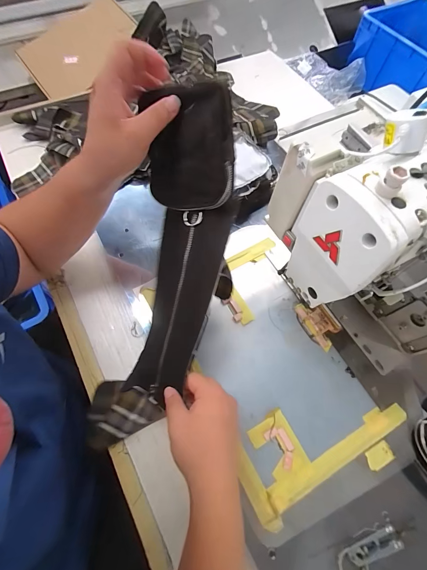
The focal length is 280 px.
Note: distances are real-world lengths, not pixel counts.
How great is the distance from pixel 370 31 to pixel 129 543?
5.400ft

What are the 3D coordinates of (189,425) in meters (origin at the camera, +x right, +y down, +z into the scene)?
(-0.027, 0.157, 0.310)

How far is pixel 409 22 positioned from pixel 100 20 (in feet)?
3.862

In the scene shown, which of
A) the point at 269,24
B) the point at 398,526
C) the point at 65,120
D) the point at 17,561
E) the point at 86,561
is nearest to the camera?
the point at 17,561

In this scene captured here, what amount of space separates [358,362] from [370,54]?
1.224 metres

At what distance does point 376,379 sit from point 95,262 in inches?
20.59

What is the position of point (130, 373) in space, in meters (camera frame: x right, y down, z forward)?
(-0.130, 0.139, 0.433)

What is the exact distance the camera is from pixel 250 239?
1.737 ft

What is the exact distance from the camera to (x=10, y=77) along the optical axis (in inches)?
33.60

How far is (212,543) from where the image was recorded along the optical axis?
0.257m

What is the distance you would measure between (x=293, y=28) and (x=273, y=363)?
1454 millimetres

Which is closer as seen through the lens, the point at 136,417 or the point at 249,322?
the point at 136,417

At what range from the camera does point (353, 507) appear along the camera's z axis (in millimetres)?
361

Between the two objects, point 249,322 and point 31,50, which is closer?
point 249,322

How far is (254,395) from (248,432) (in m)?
0.050

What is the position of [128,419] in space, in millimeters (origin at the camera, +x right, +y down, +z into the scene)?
(-123, 194, 399)

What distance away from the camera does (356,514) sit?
14.08 inches

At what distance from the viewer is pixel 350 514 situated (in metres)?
0.357

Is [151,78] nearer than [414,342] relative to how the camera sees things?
Yes

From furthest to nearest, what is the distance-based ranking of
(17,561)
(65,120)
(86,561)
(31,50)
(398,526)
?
1. (31,50)
2. (65,120)
3. (86,561)
4. (398,526)
5. (17,561)

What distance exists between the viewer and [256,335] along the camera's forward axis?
450mm

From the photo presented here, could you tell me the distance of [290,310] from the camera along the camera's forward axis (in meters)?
0.471

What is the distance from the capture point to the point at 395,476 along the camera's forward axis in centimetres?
38.0
